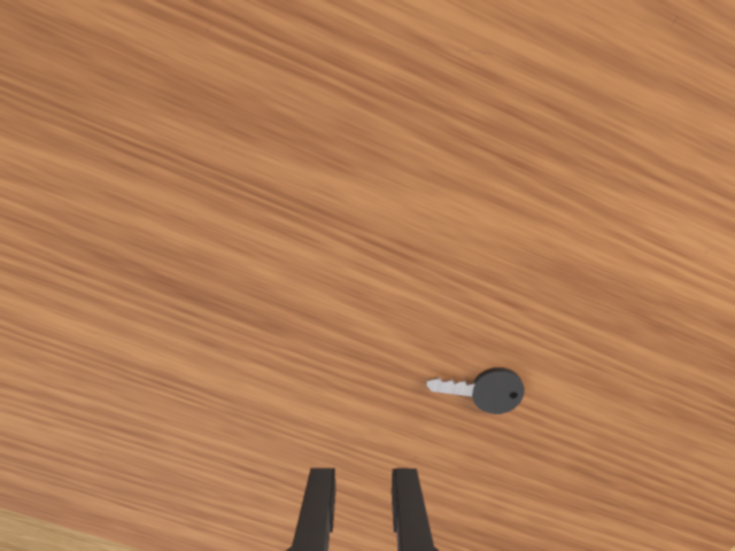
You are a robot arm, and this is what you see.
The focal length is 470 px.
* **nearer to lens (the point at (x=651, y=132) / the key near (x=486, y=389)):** point at (x=651, y=132)
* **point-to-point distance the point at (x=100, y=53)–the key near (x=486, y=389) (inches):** 8
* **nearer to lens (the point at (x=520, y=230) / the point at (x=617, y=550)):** point at (x=520, y=230)
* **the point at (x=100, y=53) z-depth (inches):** 7
